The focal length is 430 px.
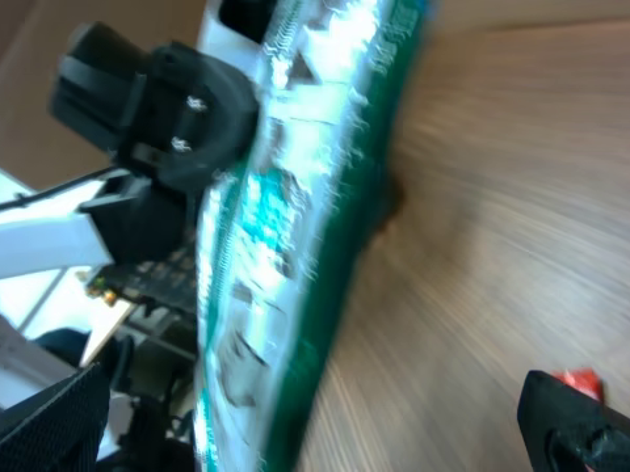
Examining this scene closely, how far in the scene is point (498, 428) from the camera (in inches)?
13.06

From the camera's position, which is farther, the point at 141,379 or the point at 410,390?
the point at 141,379

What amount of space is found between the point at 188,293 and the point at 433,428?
36.8cm

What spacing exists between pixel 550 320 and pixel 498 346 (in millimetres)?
49

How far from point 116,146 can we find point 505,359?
335 millimetres

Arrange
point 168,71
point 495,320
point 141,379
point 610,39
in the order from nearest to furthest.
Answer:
point 168,71
point 495,320
point 610,39
point 141,379

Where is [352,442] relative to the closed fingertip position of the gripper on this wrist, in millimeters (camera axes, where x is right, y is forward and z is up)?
(39, 341, -178)

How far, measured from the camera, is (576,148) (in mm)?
425

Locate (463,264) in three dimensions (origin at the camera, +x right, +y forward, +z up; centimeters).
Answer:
(16.0, 45.5, -3.0)

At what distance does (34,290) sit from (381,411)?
2768mm

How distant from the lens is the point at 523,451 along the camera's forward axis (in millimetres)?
309

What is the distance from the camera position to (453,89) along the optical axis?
2.218ft

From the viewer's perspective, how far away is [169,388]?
2.794 metres

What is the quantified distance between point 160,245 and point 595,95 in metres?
0.458

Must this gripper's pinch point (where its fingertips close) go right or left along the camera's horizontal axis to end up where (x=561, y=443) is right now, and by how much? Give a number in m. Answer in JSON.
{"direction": "right", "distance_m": 0.047}

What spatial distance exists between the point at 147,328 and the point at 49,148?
6.515 feet

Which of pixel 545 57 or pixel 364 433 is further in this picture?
pixel 545 57

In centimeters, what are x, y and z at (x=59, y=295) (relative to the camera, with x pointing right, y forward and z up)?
(-157.3, 260.7, -36.8)

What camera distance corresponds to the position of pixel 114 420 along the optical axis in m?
0.484

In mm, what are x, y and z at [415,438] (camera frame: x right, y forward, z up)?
(91, 382, -183)

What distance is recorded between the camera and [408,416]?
0.401 metres

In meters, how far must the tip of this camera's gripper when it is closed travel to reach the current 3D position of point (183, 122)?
0.153

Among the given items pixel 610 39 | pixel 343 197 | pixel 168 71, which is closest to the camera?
pixel 343 197

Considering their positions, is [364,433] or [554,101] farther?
[554,101]

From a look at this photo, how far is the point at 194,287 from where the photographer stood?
0.591 meters

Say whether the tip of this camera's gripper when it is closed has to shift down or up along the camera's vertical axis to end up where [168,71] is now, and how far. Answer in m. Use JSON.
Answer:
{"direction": "up", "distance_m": 0.115}

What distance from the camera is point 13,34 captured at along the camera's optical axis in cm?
82.1
